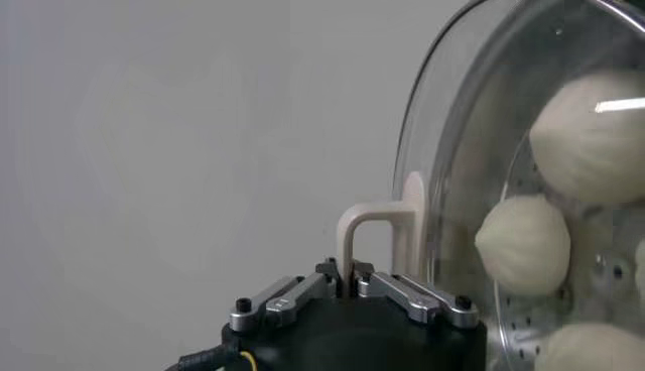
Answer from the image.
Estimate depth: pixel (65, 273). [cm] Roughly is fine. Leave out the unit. 61
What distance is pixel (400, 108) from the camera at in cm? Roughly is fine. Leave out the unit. 54
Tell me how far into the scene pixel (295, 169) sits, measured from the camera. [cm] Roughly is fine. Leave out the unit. 56
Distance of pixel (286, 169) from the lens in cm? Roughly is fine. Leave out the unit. 56
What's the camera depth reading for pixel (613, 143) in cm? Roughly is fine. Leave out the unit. 18
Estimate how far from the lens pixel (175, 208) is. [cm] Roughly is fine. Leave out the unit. 58
